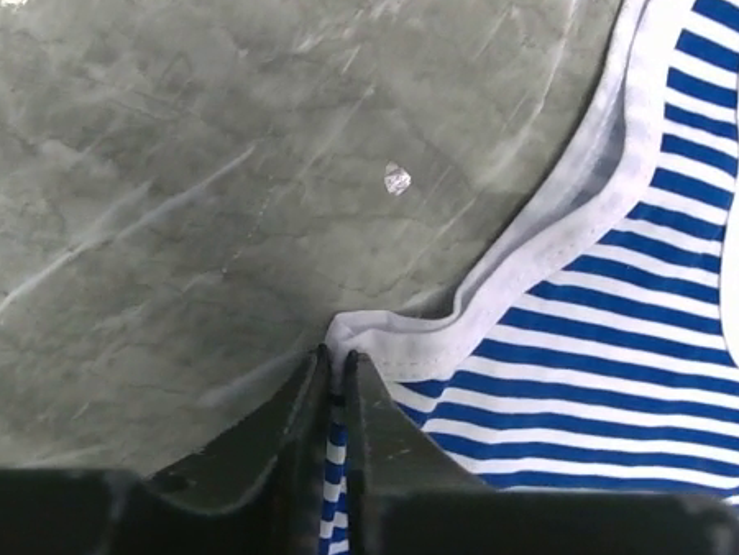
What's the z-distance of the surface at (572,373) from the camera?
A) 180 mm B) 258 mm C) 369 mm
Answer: A)
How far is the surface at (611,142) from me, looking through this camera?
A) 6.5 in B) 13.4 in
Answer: A)
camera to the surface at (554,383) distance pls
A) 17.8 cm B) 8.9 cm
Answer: A)
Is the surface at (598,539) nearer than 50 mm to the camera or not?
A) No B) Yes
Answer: B)
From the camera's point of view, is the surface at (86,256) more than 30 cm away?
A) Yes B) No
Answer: B)
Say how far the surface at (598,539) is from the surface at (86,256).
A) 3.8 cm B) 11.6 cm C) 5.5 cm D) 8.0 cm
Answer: B)
